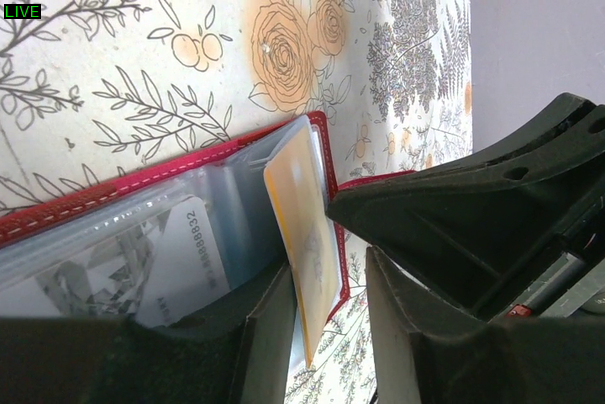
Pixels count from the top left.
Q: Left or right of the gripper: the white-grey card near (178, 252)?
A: left
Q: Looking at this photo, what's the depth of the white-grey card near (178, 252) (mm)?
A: 97
